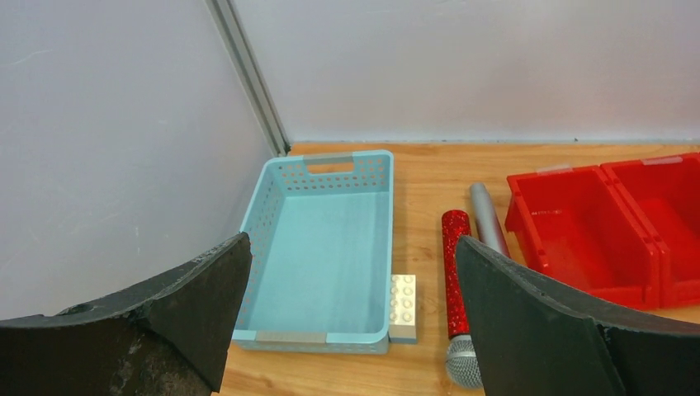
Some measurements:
What depth would a depth sensor at the camera report for the white brick located at (403,307)?
40.7 cm

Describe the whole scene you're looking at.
I'm looking at a wooden surface with pale walls behind and to the left, and my two dark gripper fingers reach in from the bottom corners. An empty light-blue basket sits left of centre with a cream studded block beside it. To the right are a glittery red microphone-like object with a silver mesh head, a grey stick and red bins.

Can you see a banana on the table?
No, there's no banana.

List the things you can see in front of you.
Light-blue basket, cream studded block, red glittery microphone, grey stick, red bins, gripper fingers

what is distance of pixel (146,328) to the camera
7.4 cm

